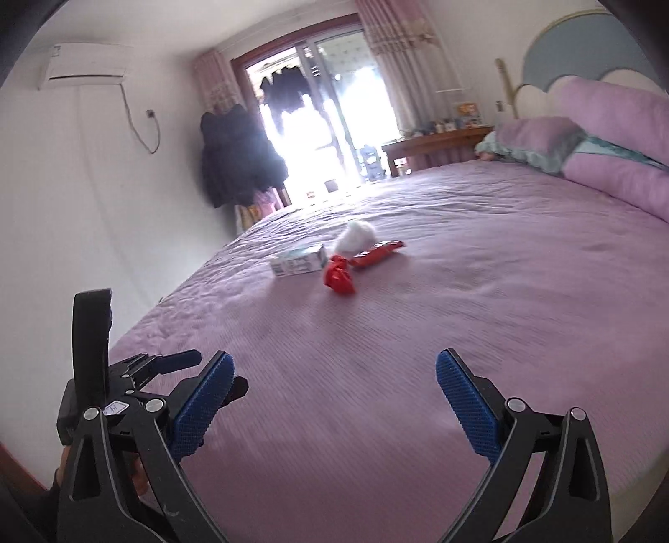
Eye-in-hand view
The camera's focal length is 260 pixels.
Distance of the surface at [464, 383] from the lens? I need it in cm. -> Around 7.9 centimetres.
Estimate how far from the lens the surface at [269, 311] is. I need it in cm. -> The depth is 42.6 centimetres.
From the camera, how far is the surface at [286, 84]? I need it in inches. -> The depth is 93.9 inches.
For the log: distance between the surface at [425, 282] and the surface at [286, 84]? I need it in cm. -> 319.8 centimetres or so.
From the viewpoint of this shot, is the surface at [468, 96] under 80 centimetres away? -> nope
